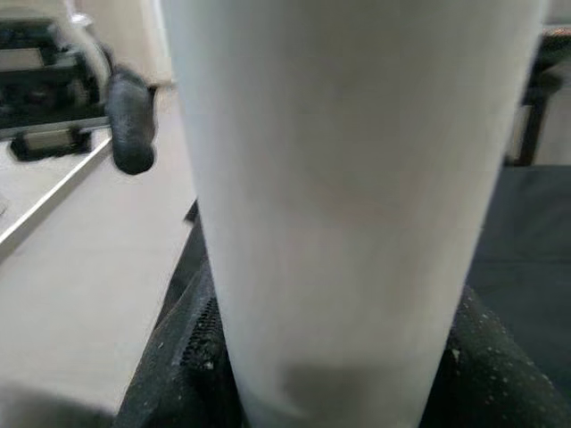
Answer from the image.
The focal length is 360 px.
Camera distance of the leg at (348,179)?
4.5 centimeters.
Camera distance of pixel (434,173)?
4.6 centimeters.
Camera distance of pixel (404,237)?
5.0 centimeters.
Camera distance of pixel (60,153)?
20.0 centimeters.
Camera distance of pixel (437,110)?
4.2 centimeters.
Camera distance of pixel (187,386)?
5.6 centimeters.
